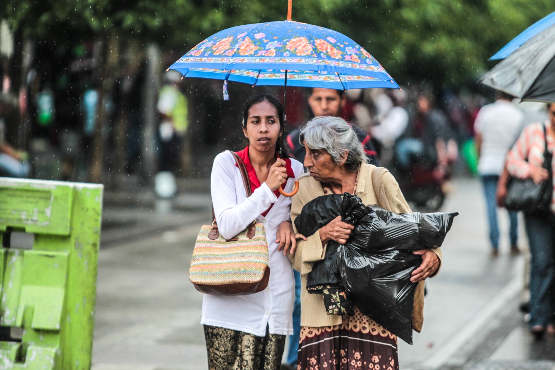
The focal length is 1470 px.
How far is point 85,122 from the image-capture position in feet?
125

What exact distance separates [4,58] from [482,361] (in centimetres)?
906

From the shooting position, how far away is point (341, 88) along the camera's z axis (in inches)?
333

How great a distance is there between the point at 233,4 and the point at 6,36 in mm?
3045

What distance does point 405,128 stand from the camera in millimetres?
29906

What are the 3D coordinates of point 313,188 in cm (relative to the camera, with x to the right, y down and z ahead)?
(18, 2, 750)

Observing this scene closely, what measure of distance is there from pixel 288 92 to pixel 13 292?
1642 cm

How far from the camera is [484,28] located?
109 ft

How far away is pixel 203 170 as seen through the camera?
45.1m

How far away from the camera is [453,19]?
30375 mm

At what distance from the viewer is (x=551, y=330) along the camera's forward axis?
1327 centimetres

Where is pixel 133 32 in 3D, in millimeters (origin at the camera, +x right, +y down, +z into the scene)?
(-1962, -2075, 20125)

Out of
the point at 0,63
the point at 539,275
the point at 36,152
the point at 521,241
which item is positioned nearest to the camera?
the point at 539,275

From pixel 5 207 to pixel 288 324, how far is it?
2.21m

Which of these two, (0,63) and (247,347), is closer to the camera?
(247,347)

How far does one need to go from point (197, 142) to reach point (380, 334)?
45.9m

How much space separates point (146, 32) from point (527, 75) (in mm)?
13470

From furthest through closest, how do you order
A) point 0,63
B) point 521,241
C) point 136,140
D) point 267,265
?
1. point 136,140
2. point 521,241
3. point 0,63
4. point 267,265

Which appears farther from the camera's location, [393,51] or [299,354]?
[393,51]

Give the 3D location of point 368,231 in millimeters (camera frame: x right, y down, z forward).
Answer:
(435, 224, 7078)

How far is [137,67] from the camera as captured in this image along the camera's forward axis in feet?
116

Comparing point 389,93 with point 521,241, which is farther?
point 389,93

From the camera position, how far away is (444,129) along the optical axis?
100 feet
